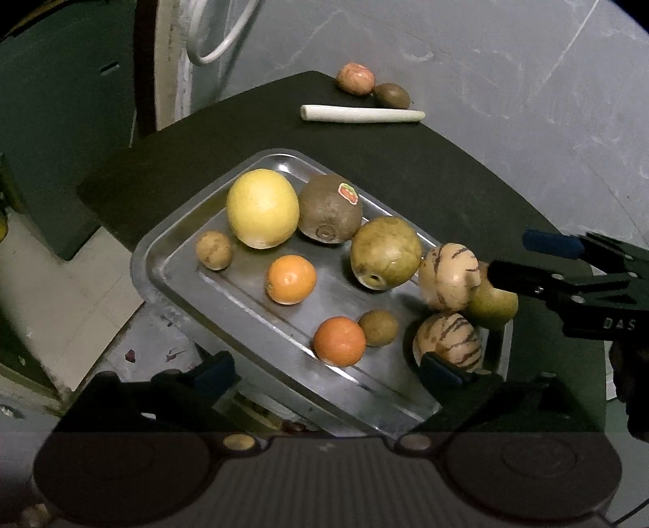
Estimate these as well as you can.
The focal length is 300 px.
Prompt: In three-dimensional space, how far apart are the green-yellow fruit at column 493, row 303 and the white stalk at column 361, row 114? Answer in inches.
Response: Around 12.4 in.

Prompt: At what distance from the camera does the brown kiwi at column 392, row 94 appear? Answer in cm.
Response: It's 42.7 cm away.

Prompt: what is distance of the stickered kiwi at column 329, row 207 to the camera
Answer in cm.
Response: Its depth is about 23.2 cm.

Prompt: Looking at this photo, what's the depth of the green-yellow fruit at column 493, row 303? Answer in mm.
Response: Close to 232 mm.

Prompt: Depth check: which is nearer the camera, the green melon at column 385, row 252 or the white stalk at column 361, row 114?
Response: Pretty sure it's the green melon.

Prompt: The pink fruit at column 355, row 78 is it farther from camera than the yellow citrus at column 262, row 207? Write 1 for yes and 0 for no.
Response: 1

